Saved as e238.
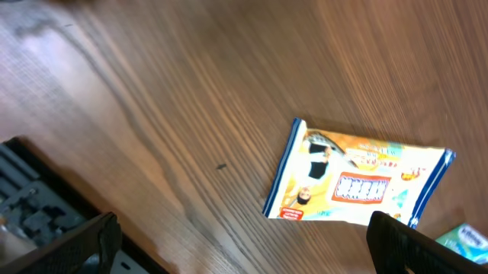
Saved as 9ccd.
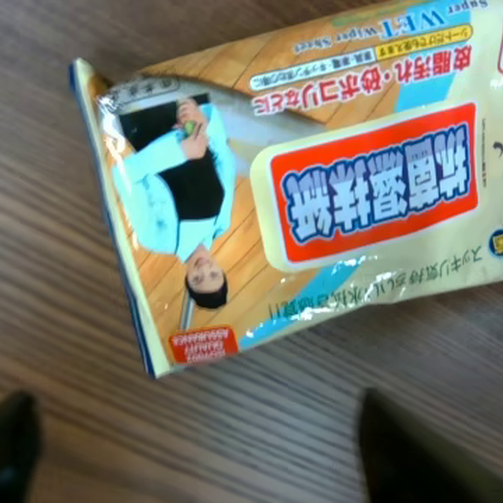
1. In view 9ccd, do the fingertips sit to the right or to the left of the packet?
left
